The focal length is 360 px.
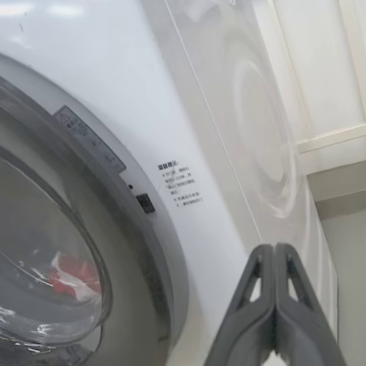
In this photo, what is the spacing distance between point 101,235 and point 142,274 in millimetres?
54

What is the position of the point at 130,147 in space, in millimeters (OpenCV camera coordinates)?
(-48, -33, 363)

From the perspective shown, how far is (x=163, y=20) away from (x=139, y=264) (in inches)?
8.88

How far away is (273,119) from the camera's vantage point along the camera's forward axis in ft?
1.980

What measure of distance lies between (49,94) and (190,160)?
0.463 feet

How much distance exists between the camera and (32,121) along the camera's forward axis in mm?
329

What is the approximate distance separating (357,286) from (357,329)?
0.433 feet

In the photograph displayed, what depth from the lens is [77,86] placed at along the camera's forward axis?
1.177 ft

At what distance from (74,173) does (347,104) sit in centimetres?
103.7

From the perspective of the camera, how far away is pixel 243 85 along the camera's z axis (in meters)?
0.494

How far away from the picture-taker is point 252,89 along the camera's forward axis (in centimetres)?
52.3

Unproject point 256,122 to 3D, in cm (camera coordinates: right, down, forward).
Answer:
(10.5, -8.6, 50.4)

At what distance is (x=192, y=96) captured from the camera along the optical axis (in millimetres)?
348

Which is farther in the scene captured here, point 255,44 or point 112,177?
point 255,44

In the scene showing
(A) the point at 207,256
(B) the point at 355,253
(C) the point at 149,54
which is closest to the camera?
(C) the point at 149,54

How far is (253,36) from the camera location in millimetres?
604

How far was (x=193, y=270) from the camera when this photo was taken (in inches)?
15.76

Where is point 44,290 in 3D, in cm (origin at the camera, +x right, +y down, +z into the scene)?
(-22.4, 17.9, 64.4)

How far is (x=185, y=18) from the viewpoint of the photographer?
0.376 meters

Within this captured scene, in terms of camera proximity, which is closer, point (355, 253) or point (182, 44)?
point (182, 44)

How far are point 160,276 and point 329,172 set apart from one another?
1044 millimetres

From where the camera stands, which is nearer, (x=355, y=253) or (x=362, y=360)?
(x=362, y=360)

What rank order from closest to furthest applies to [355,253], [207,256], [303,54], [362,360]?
1. [207,256]
2. [362,360]
3. [355,253]
4. [303,54]
